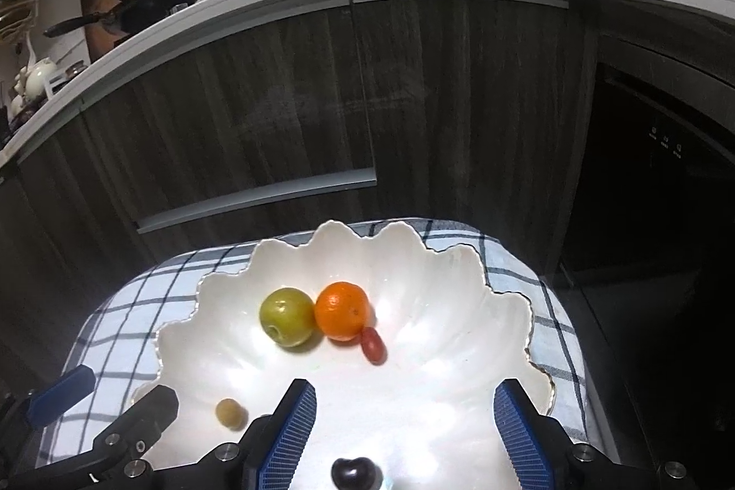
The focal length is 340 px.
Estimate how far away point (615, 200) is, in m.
0.481
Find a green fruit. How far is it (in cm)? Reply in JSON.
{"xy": [287, 316], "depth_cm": 25.2}
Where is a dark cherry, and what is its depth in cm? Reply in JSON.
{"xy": [355, 476], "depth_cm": 18.1}
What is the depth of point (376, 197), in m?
0.641
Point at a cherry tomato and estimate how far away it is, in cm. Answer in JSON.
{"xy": [372, 346], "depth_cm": 25.4}
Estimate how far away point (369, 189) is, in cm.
62.6
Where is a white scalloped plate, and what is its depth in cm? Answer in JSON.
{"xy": [455, 298], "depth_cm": 25.3}
